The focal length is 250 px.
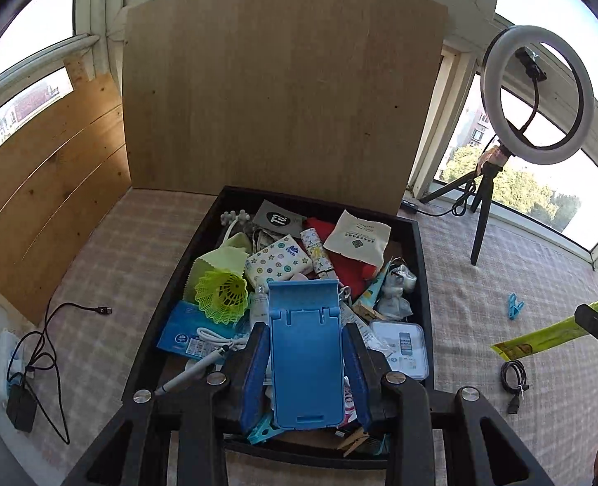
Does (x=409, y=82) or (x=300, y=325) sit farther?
(x=409, y=82)

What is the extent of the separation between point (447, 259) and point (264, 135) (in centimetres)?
37.7

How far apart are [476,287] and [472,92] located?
0.379 m

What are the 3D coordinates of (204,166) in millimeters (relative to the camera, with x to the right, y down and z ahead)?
(-170, -140, 423)

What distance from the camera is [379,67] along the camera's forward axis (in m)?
0.287

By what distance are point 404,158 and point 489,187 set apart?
173mm

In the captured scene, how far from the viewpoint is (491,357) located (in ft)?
0.891

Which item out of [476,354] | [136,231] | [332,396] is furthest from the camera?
[136,231]

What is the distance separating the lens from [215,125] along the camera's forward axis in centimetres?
37.6

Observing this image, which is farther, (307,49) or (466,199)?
(466,199)

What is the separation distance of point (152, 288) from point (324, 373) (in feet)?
1.000

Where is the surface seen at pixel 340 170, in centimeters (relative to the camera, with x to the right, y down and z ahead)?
(6.6, -11.7, 39.2)

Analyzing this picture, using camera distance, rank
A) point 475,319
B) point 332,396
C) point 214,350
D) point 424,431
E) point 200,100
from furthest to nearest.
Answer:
point 200,100, point 475,319, point 214,350, point 332,396, point 424,431

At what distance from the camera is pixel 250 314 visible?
0.827 ft

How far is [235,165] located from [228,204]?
0.243 ft

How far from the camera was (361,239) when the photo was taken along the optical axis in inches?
12.50

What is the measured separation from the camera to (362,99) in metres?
0.321

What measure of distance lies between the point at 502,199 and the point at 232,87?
0.666 meters

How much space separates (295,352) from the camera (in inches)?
4.50

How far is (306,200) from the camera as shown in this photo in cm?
39.0

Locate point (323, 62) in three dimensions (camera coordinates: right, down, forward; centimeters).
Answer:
(3.3, -26.2, 29.8)

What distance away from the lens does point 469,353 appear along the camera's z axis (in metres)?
0.278

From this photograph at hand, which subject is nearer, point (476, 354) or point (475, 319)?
point (476, 354)
